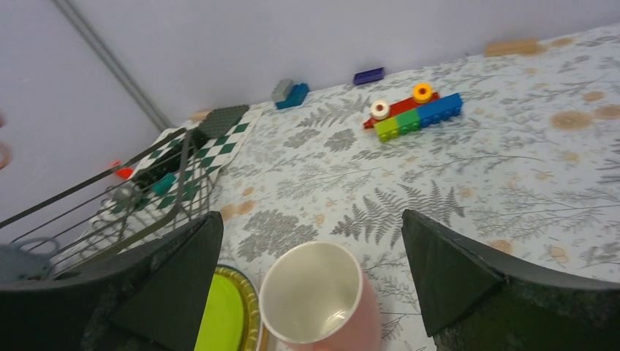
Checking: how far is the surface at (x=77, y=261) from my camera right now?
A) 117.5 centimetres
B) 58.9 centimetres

B) 58.9 centimetres

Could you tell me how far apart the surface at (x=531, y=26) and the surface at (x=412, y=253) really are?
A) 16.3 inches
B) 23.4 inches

B) 23.4 inches

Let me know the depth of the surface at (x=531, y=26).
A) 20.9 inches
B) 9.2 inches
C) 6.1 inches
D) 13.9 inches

A) 20.9 inches

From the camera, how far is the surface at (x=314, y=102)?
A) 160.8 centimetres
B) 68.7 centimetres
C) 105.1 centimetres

B) 68.7 centimetres

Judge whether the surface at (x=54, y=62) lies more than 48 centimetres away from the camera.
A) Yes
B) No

A) Yes

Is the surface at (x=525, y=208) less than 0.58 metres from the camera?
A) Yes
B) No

A) Yes

